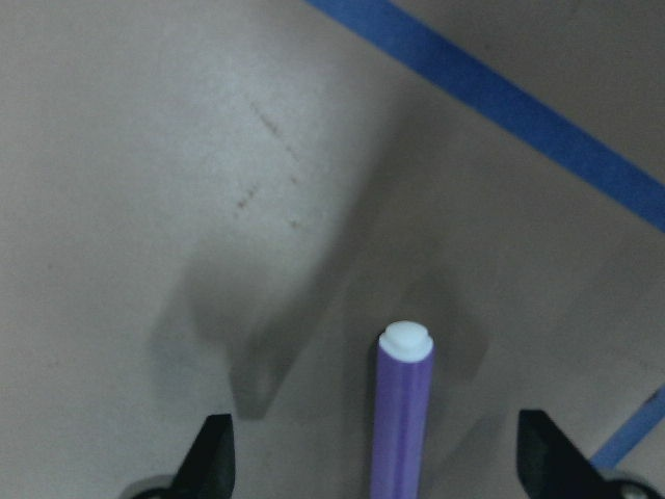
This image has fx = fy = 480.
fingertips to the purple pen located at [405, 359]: 38 mm
